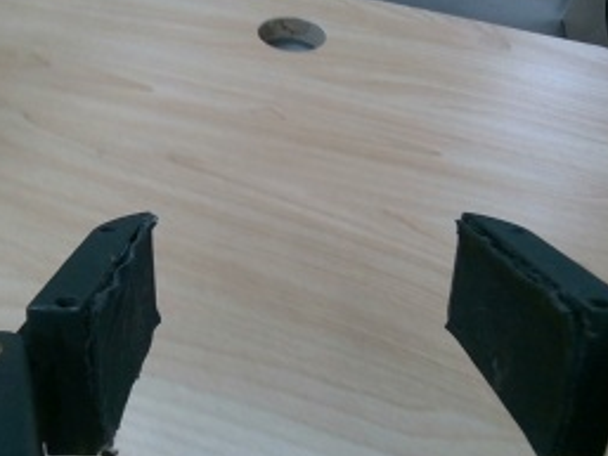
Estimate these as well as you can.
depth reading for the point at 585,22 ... 1.635 m.
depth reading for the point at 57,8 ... 0.358 m.
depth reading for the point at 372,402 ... 0.198 m.
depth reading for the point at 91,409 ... 0.069 m.
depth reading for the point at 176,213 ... 0.245 m.
